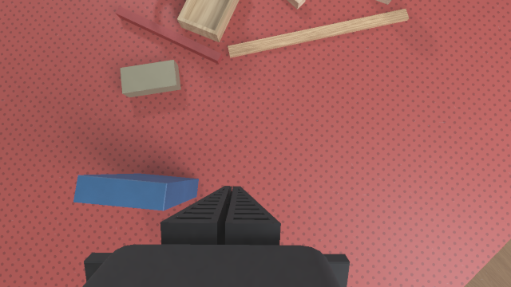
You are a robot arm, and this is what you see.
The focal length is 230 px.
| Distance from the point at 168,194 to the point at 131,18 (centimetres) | 30 |
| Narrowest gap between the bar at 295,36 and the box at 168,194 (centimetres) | 19 |
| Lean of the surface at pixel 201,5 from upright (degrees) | 90 |
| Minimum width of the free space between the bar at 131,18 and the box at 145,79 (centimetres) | 3 |
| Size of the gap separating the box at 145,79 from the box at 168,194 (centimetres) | 12 |
